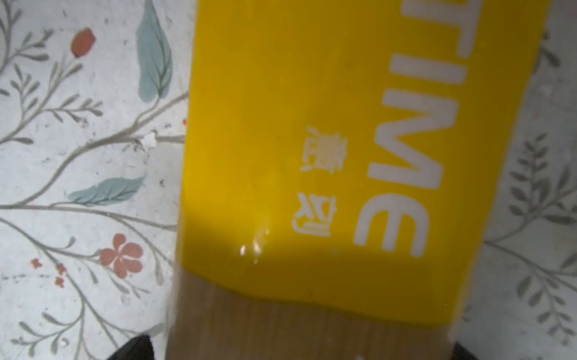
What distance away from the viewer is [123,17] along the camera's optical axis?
0.092m

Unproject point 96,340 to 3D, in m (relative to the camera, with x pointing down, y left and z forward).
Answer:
(0.056, 0.072, 0.106)

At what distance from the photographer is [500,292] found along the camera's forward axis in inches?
3.47

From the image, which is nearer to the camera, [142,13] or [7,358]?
[142,13]

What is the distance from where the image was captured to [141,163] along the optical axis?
0.318 feet

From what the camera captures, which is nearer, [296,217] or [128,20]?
[296,217]

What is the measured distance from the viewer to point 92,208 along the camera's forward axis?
101mm

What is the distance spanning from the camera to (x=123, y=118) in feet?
0.314

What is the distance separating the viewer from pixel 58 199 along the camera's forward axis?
0.333 ft

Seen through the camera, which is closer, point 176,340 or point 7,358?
point 176,340

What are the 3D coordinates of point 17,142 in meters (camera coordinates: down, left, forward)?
(-0.012, 0.093, 0.101)

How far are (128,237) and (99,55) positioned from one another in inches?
2.21

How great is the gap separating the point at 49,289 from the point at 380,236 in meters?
0.120

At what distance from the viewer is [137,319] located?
10.4 centimetres

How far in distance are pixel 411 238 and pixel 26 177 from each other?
0.126m

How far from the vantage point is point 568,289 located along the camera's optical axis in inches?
3.37

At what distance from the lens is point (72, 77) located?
0.096 metres

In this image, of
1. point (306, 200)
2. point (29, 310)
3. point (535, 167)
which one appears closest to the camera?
point (306, 200)

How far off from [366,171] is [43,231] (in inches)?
4.50

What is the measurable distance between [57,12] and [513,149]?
0.479 feet

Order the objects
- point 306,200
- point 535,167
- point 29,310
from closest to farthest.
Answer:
1. point 306,200
2. point 535,167
3. point 29,310

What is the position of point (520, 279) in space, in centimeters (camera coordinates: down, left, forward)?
(2.9, -7.3, 8.7)
